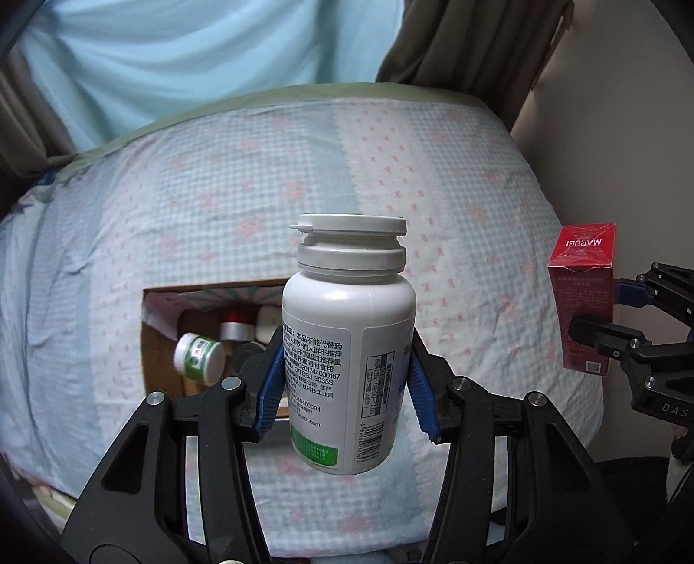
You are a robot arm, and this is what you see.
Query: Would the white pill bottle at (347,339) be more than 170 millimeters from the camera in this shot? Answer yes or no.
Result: no
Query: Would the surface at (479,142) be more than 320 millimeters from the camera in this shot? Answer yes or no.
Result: yes
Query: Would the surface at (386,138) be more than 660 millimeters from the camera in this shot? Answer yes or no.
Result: no
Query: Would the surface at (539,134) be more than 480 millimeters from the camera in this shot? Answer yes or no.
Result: yes
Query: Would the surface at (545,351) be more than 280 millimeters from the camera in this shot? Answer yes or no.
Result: yes
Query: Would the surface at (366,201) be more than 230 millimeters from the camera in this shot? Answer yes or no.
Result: yes
